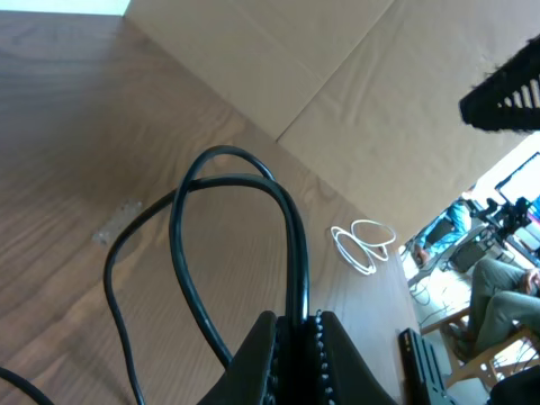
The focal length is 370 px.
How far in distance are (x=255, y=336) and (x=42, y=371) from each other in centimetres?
23.8

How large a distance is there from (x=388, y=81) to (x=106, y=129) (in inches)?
21.79

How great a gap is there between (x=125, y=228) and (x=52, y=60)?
0.290 m

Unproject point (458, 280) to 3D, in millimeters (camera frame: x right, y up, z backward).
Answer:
(1853, -769, -3445)

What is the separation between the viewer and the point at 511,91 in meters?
0.201

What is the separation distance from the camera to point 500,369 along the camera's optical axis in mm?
1922

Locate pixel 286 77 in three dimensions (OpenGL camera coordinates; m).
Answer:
(0.036, 0.268, -0.781)

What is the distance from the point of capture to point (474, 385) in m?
2.126

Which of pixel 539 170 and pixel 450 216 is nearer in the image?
pixel 539 170

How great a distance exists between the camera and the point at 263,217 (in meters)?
0.568

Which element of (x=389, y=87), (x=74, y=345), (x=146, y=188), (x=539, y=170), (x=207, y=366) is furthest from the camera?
(x=539, y=170)

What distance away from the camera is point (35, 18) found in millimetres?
554

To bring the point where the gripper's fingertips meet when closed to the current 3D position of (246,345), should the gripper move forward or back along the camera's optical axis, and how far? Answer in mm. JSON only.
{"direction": "back", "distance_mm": 21}

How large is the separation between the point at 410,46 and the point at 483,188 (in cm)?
244.2

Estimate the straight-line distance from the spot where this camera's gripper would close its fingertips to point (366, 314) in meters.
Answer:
0.505

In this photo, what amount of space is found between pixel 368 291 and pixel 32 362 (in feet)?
1.615

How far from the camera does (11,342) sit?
24.9 cm

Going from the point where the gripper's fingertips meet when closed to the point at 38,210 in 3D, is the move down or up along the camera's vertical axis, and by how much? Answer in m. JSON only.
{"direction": "up", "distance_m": 0.027}

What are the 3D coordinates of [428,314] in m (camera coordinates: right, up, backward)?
(1.286, -0.910, -2.869)

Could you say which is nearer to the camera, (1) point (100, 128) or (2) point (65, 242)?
(2) point (65, 242)

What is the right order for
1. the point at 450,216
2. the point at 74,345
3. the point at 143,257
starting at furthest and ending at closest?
the point at 450,216 > the point at 143,257 > the point at 74,345

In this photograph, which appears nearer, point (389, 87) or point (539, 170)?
point (389, 87)

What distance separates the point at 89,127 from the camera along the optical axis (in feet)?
1.498

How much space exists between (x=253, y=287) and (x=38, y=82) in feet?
1.163

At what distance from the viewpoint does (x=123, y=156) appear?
17.97 inches

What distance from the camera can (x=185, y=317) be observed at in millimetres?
346

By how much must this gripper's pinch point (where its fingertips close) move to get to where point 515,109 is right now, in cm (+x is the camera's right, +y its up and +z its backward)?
(13.9, 8.9, -11.0)
